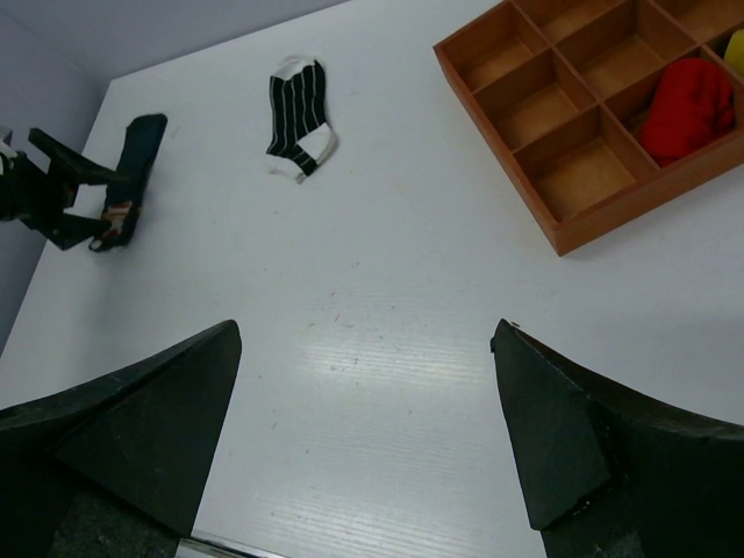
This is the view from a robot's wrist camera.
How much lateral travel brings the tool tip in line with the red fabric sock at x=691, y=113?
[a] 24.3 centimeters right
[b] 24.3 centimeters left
[a]
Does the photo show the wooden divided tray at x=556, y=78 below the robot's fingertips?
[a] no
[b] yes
[a]
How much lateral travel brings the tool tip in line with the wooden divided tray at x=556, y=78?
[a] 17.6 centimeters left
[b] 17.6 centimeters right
[b]
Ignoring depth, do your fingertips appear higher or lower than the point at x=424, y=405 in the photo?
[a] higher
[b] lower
[a]
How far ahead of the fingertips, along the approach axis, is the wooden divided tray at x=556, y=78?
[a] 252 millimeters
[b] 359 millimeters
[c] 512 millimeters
[b]
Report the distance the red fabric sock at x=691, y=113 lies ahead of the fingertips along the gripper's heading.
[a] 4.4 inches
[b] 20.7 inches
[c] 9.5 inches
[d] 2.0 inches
[c]
